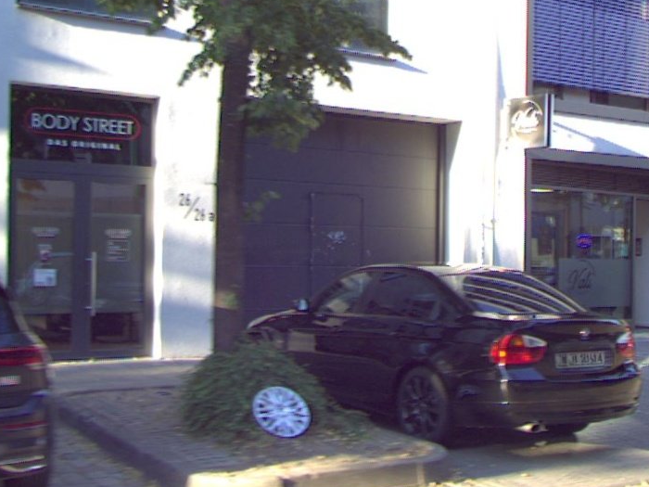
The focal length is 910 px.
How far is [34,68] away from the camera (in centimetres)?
1139

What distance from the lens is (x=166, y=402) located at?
789 centimetres

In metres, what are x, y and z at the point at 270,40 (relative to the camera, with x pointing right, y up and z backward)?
(-0.40, 1.46, -6.83)

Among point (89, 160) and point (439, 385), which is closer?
point (439, 385)

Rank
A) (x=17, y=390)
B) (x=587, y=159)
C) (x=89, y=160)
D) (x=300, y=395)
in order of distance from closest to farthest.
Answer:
(x=17, y=390)
(x=300, y=395)
(x=89, y=160)
(x=587, y=159)

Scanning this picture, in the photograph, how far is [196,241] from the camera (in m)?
12.5

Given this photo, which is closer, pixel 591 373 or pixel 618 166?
pixel 591 373

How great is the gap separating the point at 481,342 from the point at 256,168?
24.2ft

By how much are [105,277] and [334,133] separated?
14.0 feet

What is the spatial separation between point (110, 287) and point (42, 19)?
3410 millimetres

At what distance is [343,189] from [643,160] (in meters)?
6.28

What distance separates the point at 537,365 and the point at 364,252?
7.82 meters

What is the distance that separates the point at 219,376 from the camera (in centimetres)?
693

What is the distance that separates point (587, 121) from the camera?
53.6 ft

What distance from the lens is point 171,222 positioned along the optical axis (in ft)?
40.6

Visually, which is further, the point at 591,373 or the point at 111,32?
the point at 111,32

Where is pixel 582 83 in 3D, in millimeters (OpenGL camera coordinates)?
(4655, 2787, -16503)

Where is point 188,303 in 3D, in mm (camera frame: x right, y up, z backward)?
(-1860, -794, -12472)

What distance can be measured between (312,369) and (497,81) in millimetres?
9361

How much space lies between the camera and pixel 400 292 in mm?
8140

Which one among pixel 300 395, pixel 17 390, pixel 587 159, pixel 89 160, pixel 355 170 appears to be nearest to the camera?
pixel 17 390

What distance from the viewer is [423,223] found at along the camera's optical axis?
15.2 meters

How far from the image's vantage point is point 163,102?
12262mm
